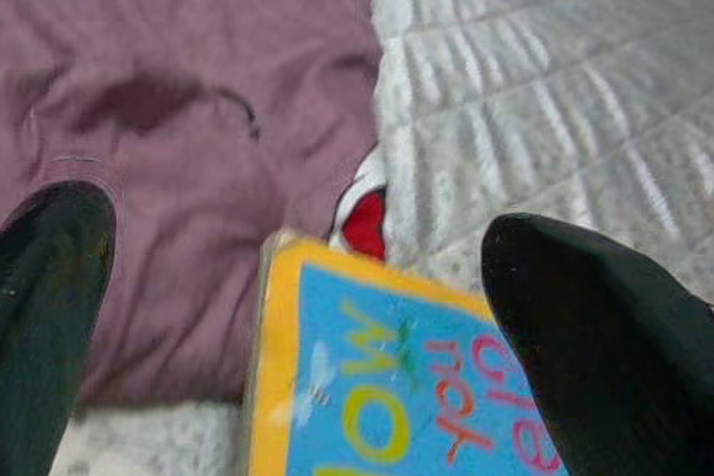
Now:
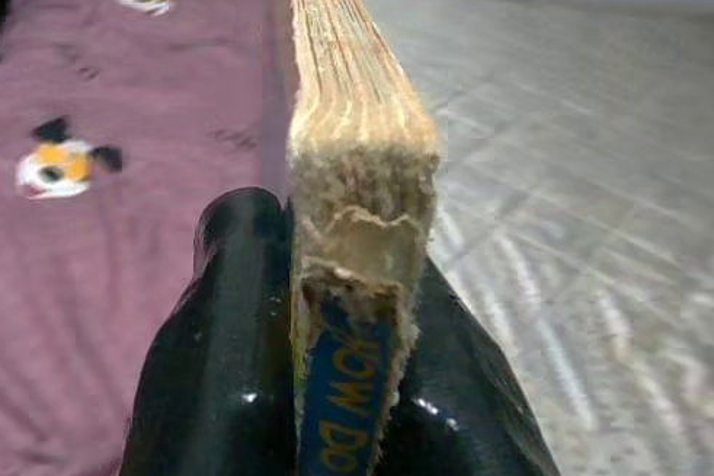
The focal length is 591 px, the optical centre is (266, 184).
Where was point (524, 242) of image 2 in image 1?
[616, 79]
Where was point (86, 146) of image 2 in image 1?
out of view
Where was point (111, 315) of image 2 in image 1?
[176, 1]
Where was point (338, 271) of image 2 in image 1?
moved
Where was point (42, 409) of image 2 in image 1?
[92, 54]
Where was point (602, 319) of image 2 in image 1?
[695, 159]
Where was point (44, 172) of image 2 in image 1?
out of view
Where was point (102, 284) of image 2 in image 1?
out of view
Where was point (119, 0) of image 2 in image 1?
out of view
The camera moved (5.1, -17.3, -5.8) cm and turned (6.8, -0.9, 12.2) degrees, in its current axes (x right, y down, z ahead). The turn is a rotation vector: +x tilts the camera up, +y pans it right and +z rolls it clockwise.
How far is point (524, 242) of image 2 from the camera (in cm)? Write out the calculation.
In image 1: (616, 79)
Lens distortion: small
Without the rotation = (616, 79) rotated by (-6.8, 0.9, -12.2) degrees = (599, 78)
Disparity in y = 78 − 242 = -164 px
Pixels from centre = 78 − 184 = -106 px
Depth = (focal length × move down − pixels from centre × move ahead) / disparity = (591 × (-17.3) − (-106) × (-5.8)) / (-164) = (-10224.3 − 614.8) / (-164) = -10839.1 / (-164) = 66.1 cm
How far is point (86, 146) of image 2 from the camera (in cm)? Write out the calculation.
In image 1: out of view, so can't triangulate
Depth ≈ 68.0 cm
